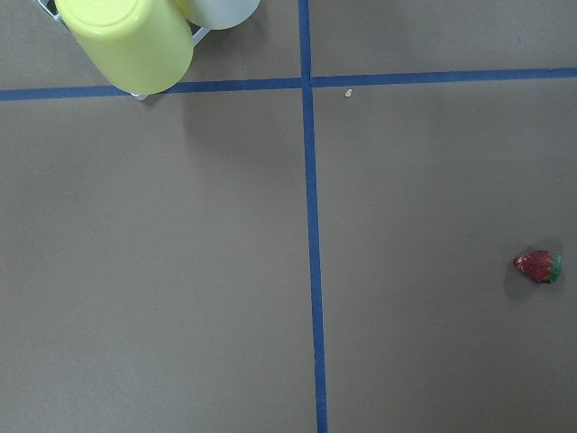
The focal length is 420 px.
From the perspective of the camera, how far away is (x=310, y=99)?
0.397 meters

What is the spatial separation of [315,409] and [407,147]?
26.5 centimetres

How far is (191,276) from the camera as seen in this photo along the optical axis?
0.397 metres

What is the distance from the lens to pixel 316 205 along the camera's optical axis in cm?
39.8

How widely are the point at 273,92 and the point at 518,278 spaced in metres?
0.293

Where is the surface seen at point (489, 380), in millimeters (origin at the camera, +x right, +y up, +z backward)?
(192, -154, -401)

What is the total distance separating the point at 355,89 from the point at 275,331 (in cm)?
24.1

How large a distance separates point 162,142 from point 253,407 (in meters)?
0.266

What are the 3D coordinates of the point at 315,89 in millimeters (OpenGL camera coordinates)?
(25, 122, -397)

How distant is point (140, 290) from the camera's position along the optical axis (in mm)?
396

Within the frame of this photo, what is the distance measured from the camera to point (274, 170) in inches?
15.63

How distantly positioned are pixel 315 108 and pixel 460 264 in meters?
0.203

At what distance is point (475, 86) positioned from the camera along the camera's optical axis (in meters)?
0.399

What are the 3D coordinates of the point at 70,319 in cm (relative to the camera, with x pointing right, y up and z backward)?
(-20.6, -9.5, -39.6)

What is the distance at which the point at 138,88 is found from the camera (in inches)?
12.14

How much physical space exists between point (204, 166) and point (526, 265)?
12.29 inches

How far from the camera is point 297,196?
39.7 cm

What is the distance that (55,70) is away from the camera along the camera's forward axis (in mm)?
393
